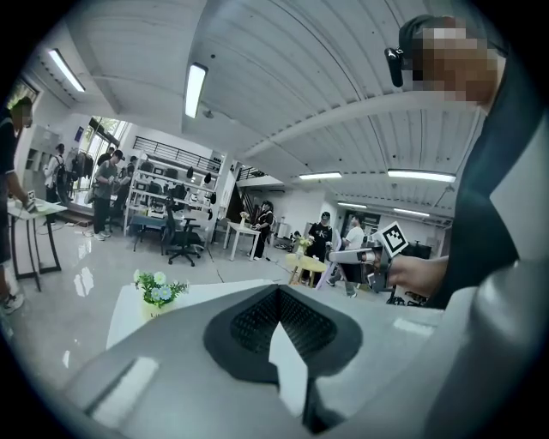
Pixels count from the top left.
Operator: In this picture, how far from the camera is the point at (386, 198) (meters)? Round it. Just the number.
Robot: 3.7
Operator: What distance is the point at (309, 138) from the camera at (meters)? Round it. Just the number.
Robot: 2.3
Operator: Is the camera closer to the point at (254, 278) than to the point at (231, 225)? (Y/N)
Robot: Y
